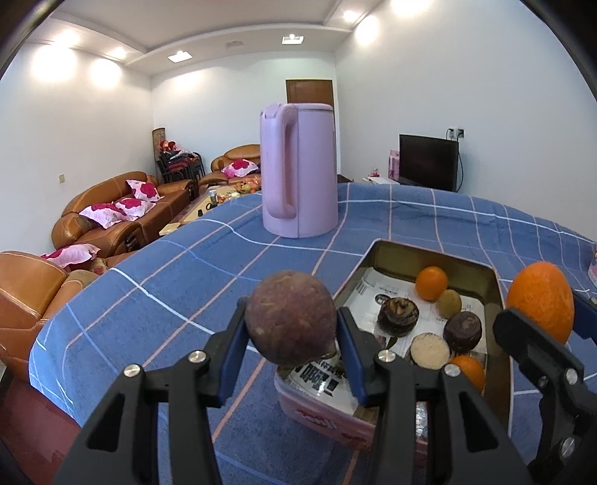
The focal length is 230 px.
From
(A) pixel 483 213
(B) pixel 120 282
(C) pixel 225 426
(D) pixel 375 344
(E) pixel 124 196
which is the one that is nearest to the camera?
(D) pixel 375 344

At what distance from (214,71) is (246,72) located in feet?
2.01

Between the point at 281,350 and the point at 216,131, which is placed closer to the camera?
the point at 281,350

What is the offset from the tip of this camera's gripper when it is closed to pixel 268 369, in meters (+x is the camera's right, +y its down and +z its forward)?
(-0.018, 0.054, 0.031)

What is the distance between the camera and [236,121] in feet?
11.54

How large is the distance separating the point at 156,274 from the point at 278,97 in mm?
4280

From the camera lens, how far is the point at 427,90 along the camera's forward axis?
52.87 inches

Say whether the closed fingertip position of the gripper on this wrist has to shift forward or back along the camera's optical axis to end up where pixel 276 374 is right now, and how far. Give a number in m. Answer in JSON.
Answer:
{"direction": "back", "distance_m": 0.019}

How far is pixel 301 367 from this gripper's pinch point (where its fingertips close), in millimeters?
51

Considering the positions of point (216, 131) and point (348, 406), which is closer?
point (348, 406)

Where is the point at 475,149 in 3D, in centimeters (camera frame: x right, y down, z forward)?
(128.5, -73.9, 108.3)

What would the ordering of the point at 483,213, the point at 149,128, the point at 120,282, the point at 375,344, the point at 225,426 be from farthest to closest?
the point at 149,128 > the point at 483,213 > the point at 120,282 > the point at 225,426 > the point at 375,344

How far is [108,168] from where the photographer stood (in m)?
2.18

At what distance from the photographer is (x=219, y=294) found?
24.4cm

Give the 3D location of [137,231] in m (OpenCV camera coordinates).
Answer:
(-1.345, -0.206, 1.653)

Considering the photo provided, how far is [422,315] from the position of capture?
0.20m

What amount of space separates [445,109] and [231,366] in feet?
6.85

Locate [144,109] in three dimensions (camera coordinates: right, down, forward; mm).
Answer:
(-2678, -2646, 2877)

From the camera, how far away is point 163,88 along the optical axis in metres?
2.96

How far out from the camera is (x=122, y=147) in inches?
96.19

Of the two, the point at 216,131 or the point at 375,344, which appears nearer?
the point at 375,344

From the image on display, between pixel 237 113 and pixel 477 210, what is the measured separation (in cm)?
419.2

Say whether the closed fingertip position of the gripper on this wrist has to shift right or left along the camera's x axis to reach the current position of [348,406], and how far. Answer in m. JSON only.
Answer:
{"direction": "right", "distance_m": 0.039}

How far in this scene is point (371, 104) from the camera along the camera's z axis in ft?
8.00

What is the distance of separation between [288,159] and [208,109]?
4213mm

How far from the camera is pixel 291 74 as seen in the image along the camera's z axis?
10.571 ft

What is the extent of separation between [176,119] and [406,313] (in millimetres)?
4637
